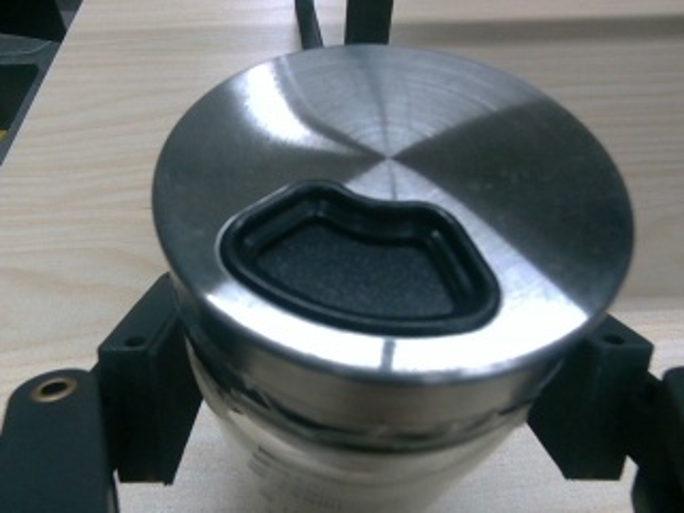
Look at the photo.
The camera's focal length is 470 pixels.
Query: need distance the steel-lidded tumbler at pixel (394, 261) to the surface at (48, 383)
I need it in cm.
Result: Approx. 5.5 cm
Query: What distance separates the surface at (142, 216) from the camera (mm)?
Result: Approx. 170 mm
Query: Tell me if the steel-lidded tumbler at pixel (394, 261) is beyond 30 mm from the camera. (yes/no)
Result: Yes
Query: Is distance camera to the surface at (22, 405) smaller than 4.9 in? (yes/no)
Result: Yes
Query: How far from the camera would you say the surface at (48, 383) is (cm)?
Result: Approx. 6.7 cm
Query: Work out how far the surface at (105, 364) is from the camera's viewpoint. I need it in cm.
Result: Approx. 7.2 cm
